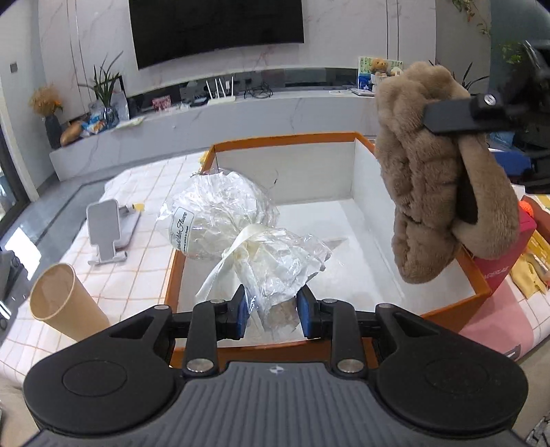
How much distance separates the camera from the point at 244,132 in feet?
5.448

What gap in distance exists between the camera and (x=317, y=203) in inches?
15.76

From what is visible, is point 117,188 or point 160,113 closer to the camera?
point 117,188

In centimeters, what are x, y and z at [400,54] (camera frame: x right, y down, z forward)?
(98.7, -140.1, 152.5)

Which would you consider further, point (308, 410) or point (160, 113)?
point (160, 113)

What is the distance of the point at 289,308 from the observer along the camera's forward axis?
0.127 metres

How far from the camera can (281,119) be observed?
1.621m

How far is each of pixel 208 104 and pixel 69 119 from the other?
139.4 cm

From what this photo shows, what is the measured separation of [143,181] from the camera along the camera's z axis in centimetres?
48.9

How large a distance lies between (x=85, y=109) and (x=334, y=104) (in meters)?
2.036

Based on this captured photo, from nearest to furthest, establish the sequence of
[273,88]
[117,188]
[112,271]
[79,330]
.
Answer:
[79,330] < [112,271] < [117,188] < [273,88]

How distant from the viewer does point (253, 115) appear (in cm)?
159.4

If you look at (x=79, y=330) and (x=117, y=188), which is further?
(x=117, y=188)

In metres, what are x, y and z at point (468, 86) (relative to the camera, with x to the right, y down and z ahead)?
(1.603, -1.208, 1.446)

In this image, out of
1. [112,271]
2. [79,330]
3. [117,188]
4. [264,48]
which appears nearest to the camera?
[79,330]

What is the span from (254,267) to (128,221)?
343 millimetres

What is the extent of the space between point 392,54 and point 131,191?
81.48 inches

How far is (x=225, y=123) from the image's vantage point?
1.612 meters

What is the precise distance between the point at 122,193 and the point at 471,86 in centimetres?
274.3

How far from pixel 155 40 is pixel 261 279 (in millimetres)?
1971

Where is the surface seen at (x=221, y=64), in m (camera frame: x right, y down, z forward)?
(-0.402, -1.197, 1.555)

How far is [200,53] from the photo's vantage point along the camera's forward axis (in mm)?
1420

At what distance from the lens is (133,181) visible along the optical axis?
493mm
